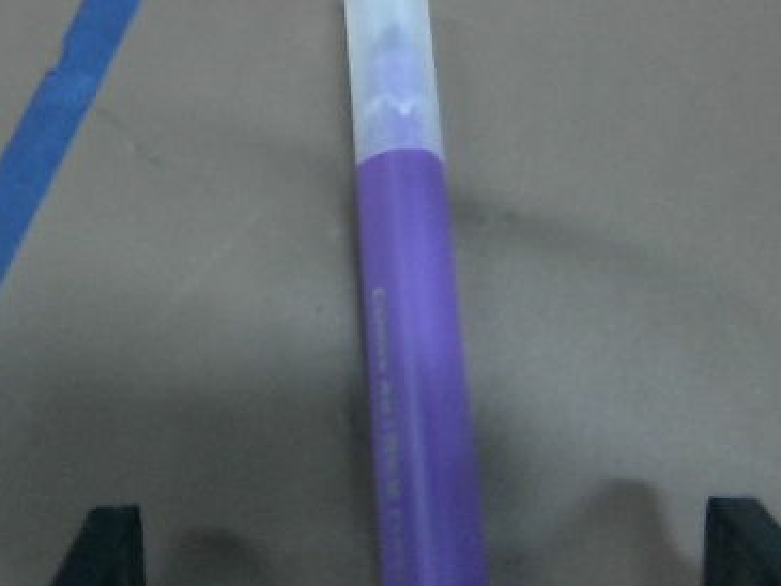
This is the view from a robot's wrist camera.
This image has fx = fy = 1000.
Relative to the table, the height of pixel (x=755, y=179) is 0 centimeters.
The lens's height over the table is 17 centimeters.
